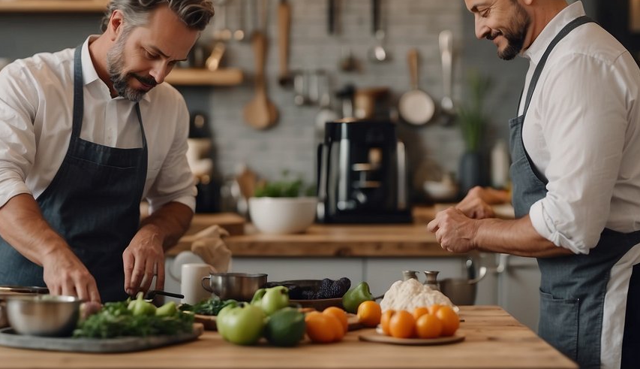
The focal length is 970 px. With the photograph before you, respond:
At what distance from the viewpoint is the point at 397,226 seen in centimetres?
503

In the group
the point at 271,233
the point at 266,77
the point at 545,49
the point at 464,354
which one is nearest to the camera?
the point at 464,354

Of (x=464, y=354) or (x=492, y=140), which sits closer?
(x=464, y=354)

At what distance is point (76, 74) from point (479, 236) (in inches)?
49.1

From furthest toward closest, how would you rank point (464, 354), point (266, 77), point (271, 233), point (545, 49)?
point (266, 77) > point (271, 233) > point (545, 49) > point (464, 354)

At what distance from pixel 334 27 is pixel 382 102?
0.53 metres

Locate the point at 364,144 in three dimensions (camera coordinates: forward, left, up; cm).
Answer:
(510, -23, 21)

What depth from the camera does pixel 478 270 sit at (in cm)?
467

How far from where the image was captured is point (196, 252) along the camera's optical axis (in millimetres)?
3406

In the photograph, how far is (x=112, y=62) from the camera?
8.97ft

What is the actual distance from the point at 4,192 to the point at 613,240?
4.99 feet

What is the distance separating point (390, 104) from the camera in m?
5.83

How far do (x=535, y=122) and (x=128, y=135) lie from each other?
3.99ft

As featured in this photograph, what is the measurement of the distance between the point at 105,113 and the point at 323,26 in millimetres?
3080

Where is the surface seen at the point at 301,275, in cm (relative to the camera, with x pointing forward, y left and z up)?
(445, 8, -41)

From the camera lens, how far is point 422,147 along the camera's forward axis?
19.1ft

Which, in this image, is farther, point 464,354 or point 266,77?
point 266,77

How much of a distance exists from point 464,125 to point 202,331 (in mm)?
3718

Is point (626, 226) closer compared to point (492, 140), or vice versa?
point (626, 226)

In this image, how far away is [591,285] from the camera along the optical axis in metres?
2.43

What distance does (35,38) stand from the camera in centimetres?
562

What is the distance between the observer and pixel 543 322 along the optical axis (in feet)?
8.49

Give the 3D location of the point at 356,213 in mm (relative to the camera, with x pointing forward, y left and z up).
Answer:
(5098, -187, -153)
